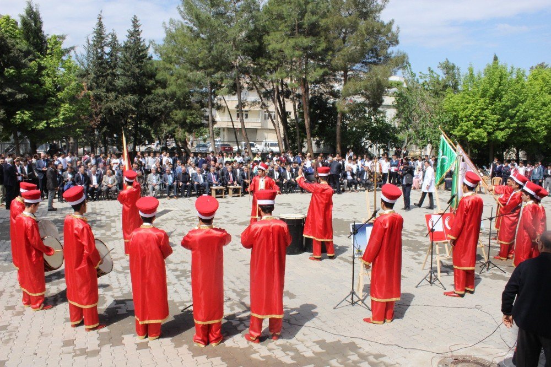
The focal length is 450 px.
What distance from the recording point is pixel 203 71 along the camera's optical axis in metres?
29.0

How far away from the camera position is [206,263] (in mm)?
5566

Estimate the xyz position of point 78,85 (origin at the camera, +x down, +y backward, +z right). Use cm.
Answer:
(-683, -3141, -1368)

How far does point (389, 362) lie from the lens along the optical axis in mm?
5320

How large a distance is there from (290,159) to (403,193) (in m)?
10.8

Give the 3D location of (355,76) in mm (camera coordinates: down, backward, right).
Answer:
(-7062, -29797, 5283)

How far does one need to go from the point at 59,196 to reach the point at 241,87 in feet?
53.8

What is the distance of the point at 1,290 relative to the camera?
25.8 feet

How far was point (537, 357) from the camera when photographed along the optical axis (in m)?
4.24

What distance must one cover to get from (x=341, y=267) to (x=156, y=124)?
28.7 metres

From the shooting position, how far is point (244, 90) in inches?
1314

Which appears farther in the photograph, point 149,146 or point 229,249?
point 149,146

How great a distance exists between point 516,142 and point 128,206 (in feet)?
100

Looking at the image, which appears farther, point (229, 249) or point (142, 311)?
point (229, 249)

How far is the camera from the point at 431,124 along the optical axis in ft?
107

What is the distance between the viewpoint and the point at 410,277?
8.72 metres

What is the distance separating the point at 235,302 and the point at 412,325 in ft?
9.03

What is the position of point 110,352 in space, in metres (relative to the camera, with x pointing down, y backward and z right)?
(2.07, -5.51, -2.01)

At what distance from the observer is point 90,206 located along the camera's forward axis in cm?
1678

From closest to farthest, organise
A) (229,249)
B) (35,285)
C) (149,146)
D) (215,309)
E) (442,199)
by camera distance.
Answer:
(215,309) → (35,285) → (229,249) → (442,199) → (149,146)

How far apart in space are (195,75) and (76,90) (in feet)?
29.2

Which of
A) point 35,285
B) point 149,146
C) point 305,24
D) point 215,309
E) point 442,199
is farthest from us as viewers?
point 149,146

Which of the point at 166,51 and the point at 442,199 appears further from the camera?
the point at 166,51
